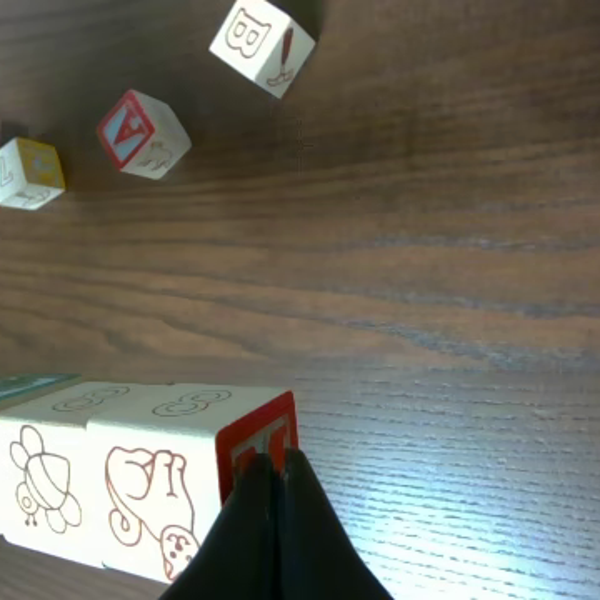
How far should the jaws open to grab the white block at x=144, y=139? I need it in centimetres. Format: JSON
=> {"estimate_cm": 4.0}
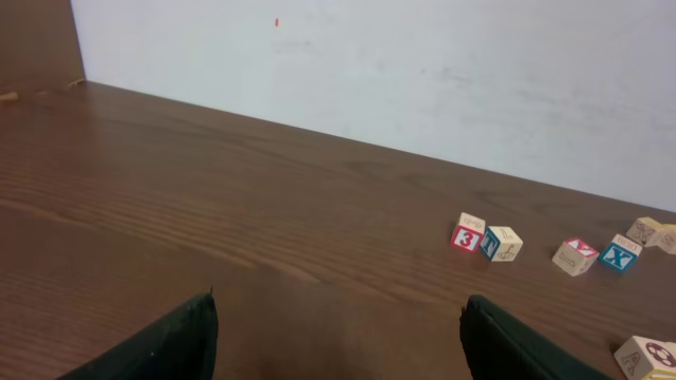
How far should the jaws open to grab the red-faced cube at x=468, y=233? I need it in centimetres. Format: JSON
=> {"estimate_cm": 3.0}
